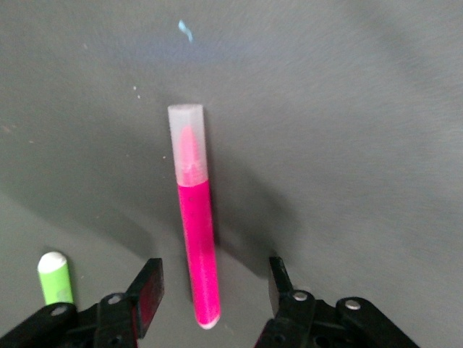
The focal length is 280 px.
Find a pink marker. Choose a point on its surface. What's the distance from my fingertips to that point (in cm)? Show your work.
Where the fingertips would meet: at (216, 283), depth ~ 16.4 cm
Pink marker: at (196, 232), depth ~ 14.1 cm
Forward = object depth - fingertip depth = 14.1 - 16.4 = -2.3 cm
Right of the fingertips ~ -0.8 cm
Down from the fingertips ~ -3.4 cm
Distance = sqrt(forward**2 + right**2 + down**2) = sqrt((-2.3)**2 + (-0.8)**2 + (-3.4)**2) = 4.2 cm
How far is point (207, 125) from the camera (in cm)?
13.0
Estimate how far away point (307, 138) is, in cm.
12.4
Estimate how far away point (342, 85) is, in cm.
11.2
